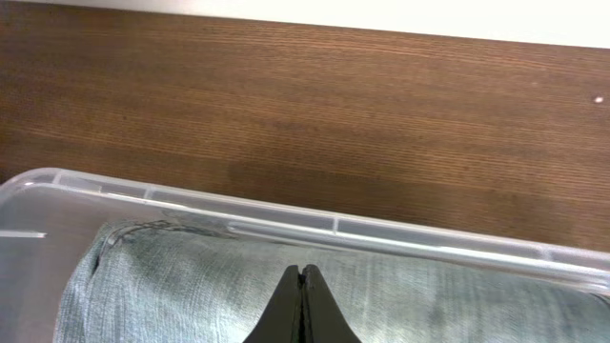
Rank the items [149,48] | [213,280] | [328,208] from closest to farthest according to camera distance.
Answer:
1. [213,280]
2. [328,208]
3. [149,48]

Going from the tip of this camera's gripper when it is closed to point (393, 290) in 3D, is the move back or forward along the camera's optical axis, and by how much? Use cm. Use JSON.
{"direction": "forward", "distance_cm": 8.1}

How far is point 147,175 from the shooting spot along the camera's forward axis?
282mm

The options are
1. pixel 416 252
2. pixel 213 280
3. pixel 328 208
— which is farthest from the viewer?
pixel 328 208

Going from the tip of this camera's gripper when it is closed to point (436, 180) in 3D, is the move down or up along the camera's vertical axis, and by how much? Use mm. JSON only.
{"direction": "up", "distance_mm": 27}

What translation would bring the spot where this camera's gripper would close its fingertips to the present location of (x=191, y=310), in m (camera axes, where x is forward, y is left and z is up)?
(0.070, 0.061, -0.041)

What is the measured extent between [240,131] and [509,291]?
9.26 inches

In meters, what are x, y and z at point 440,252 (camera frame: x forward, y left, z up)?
(0.239, -0.104, -0.062)

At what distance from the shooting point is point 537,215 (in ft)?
0.833

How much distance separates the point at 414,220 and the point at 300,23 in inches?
8.68

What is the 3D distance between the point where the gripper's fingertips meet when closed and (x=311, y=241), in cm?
14.6

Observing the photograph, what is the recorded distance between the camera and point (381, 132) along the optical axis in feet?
0.914

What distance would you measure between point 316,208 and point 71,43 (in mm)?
312

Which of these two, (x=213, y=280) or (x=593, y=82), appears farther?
(x=593, y=82)

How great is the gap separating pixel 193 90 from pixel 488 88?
279 mm

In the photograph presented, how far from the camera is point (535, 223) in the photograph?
253mm

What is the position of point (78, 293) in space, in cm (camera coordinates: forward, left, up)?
(17.5, 13.0, -7.0)

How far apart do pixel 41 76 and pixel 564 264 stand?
0.511 metres

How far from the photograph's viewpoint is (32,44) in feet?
1.072

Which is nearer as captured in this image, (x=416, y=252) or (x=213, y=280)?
(x=213, y=280)

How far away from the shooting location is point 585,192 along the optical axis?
0.840 ft

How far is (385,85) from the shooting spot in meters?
0.290

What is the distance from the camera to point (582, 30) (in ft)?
0.894

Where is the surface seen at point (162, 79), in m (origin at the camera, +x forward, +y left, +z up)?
(0.306, 0.143, 0.092)

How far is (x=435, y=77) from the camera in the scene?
28.9 cm

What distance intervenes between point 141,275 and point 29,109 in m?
0.259

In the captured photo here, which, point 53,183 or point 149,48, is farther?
point 149,48
